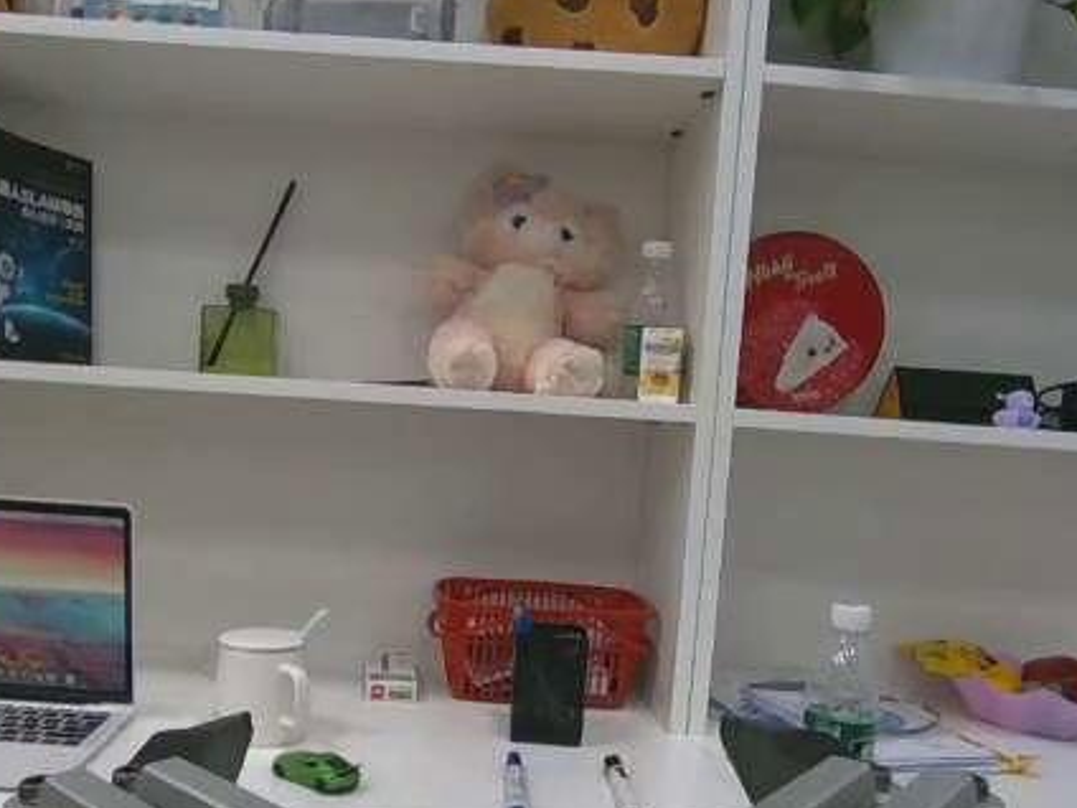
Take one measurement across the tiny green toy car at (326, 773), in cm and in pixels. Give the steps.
Real size ≈ 7.1 cm
Edge pixels: (274, 768), (358, 776)
Apparent size = √((358 - 274)² + (776 - 768)²) = 84 px
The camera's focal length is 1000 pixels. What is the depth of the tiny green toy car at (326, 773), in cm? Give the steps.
Distance = focal length × real size / apparent size = 1000 × 7.1 / 84 = 84.5 cm
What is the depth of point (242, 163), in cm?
118.4
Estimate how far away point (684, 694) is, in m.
1.010
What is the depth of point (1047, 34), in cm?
113.6
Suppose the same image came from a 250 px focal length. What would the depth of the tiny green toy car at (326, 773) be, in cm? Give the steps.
Distance = focal length × real size / apparent size = 250 × 7.1 / 84 = 21.1 cm
